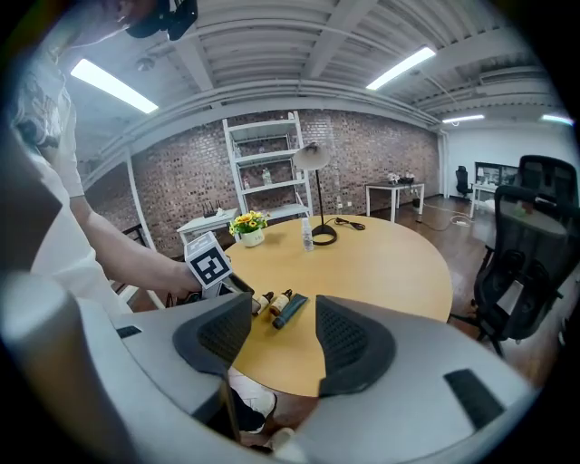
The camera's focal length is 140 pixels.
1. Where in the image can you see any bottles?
<265, 302>
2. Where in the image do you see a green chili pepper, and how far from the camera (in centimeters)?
not visible
